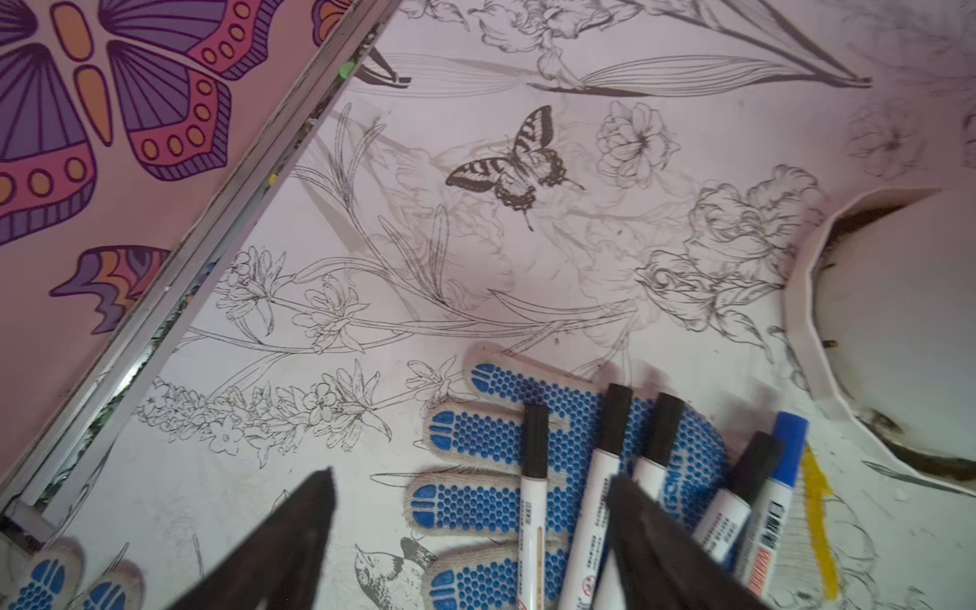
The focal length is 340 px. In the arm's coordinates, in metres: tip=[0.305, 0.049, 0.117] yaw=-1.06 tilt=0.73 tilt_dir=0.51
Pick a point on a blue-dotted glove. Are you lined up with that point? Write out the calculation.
Blue-dotted glove: pixel (476, 432)
Spot straight below the gripper: (465, 446)
Error right in the picture ~ 0.006 m
Error up in the picture ~ 0.007 m
Picture right, in the arm's axes = (cos(yaw), sin(yaw)) = (cos(-1.06), sin(-1.06)) = (0.489, -0.872)
Picture up, in the arm's axes = (-sin(yaw), cos(yaw)) = (0.872, 0.489)
Move = error right * picture right + error up * picture up = 0.006 * (0.489, -0.872) + 0.007 * (0.872, 0.489) = (0.009, -0.002) m
Goal = tip + move = (0.305, 0.049) + (0.009, -0.002) = (0.314, 0.047) m
Length of the move = sqrt(0.009**2 + (-0.002)**2) = 0.009 m
Lined up (within 0.02 m)? 0.009 < 0.02, so yes
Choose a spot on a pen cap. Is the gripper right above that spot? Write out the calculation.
Pen cap: pixel (615, 417)
Spot straight below the gripper: (465, 446)
Error right in the picture ~ 0.080 m
Error up in the picture ~ 0.015 m
Picture right, in the arm's axes = (cos(yaw), sin(yaw)) = (cos(-1.06), sin(-1.06)) = (0.489, -0.872)
Picture up, in the arm's axes = (-sin(yaw), cos(yaw)) = (0.872, 0.489)
Move = error right * picture right + error up * picture up = 0.080 * (0.489, -0.872) + 0.015 * (0.872, 0.489) = (0.052, -0.062) m
Goal = tip + move = (0.305, 0.049) + (0.052, -0.062) = (0.357, -0.013) m
Length of the move = sqrt(0.052**2 + (-0.062)**2) = 0.081 m
Lined up (within 0.02 m)? 0.081 >= 0.02, so no
